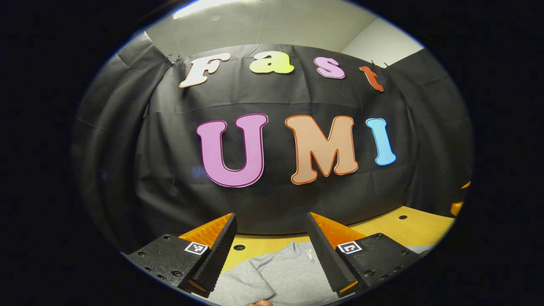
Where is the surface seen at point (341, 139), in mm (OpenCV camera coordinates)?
(311, -79, 550)

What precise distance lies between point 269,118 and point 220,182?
0.374 meters

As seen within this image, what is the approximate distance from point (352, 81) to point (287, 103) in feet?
1.638

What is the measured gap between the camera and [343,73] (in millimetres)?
641

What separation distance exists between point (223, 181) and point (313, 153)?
0.398 meters

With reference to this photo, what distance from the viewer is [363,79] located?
633 mm

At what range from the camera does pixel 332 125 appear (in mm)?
563

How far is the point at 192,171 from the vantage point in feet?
1.772

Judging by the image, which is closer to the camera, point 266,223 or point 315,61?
point 266,223

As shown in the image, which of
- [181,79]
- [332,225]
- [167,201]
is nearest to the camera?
[332,225]

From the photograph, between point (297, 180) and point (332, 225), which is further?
point (297, 180)

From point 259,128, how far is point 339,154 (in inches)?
14.37

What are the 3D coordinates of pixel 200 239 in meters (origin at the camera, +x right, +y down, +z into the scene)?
(-0.058, 0.079, 0.080)

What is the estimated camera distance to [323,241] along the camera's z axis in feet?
0.262

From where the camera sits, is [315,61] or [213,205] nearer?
[213,205]

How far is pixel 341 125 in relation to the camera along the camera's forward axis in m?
0.561

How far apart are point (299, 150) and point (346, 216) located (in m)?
0.433

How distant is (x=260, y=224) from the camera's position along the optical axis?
1.760 feet

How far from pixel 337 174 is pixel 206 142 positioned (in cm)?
59.9

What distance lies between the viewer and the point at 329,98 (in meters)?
0.600

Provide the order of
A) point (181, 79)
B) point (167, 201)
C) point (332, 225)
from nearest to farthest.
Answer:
1. point (332, 225)
2. point (167, 201)
3. point (181, 79)

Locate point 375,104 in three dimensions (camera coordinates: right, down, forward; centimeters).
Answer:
(61.5, -33.7, 58.4)

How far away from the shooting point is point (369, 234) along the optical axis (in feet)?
1.291
